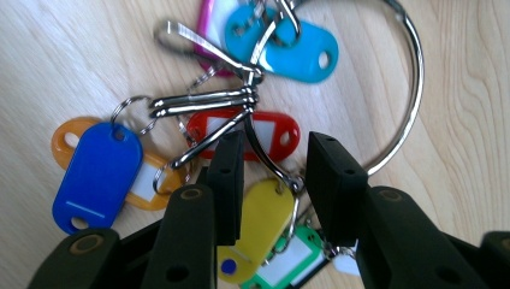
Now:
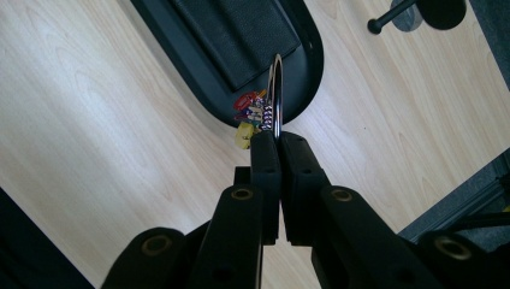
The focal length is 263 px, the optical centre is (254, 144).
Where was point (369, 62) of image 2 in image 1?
out of view
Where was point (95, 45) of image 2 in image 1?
out of view
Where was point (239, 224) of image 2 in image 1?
on the gripper
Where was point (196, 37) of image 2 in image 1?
out of view
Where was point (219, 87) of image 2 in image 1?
out of view
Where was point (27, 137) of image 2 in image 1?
out of view
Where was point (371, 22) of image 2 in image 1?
out of view
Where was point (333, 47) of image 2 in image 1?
out of view
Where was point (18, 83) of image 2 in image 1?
out of view
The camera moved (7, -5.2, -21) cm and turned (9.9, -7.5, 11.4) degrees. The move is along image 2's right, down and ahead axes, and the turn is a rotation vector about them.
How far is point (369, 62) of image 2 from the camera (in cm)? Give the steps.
In image 1: out of view, so can't triangulate
Depth ~ 33.4 cm
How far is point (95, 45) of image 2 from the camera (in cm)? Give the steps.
In image 1: out of view, so can't triangulate
Depth ~ 28.1 cm
